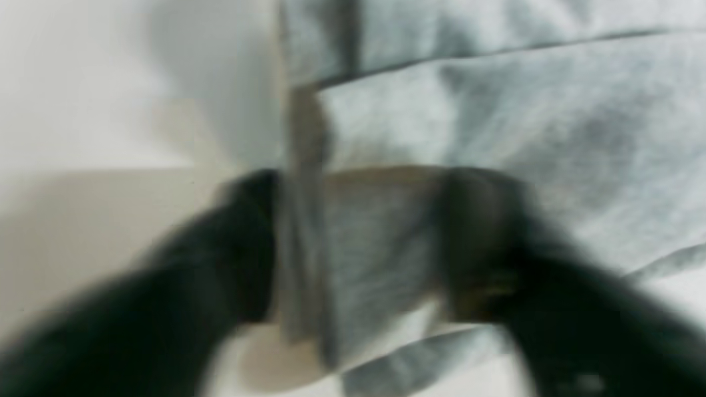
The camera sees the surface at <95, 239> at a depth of 10.9 centimetres.
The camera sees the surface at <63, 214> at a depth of 10.6 centimetres.
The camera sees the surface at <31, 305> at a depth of 10.8 centimetres.
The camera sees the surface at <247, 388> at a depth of 12.8 centimetres.
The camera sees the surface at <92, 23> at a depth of 10.0 centimetres.
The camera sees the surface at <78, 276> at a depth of 11.0 centimetres.
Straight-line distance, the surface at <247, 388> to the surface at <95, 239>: 7.0 centimetres.
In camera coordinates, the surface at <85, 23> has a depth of 10.0 centimetres.
